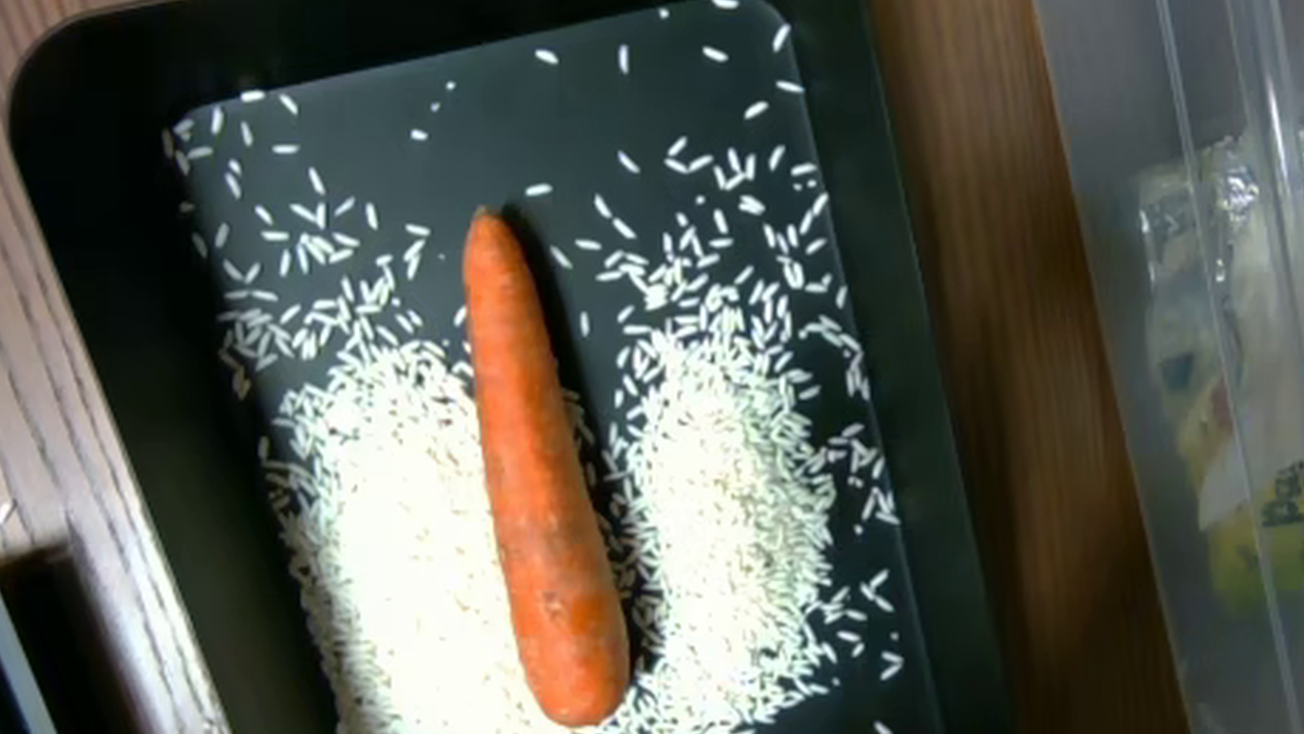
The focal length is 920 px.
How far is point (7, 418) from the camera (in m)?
0.238
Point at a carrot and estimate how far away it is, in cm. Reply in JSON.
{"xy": [537, 466], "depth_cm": 23.8}
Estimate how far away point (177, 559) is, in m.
0.210
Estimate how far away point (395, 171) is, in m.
0.238
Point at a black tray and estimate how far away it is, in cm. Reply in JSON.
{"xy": [103, 126], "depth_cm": 21.6}
